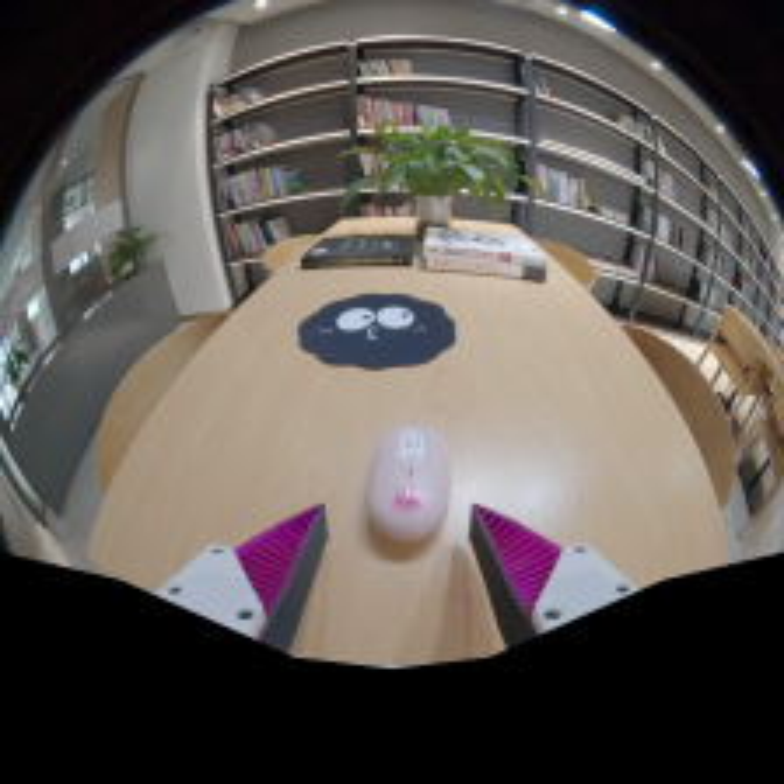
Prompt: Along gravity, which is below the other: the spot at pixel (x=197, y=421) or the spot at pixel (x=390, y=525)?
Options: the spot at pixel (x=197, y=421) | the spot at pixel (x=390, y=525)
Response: the spot at pixel (x=197, y=421)

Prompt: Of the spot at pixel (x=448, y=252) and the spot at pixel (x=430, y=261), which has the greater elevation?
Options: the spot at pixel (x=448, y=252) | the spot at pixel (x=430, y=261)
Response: the spot at pixel (x=448, y=252)

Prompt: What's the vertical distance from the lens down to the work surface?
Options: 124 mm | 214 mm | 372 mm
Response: 214 mm

